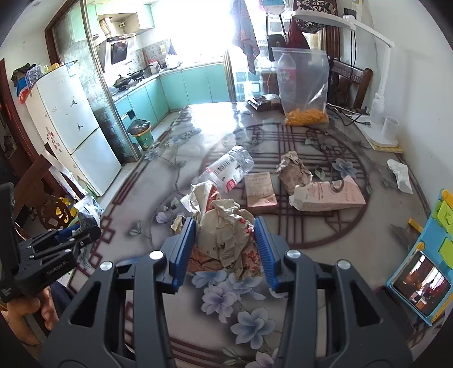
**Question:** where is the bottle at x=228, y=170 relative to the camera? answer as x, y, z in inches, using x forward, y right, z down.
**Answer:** (13.5, 0.3, -0.5)

